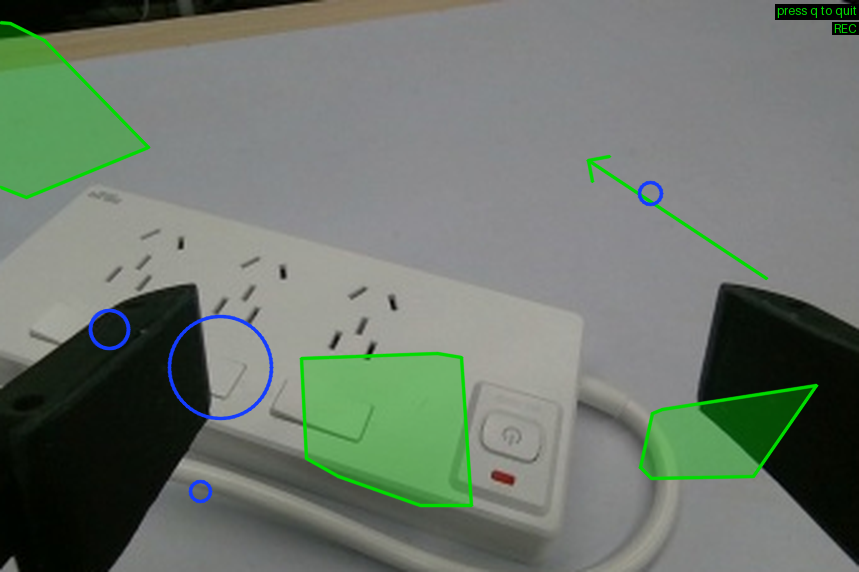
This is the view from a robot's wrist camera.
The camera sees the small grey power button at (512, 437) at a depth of 16.5 cm.
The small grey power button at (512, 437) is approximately 1.8 cm in width.
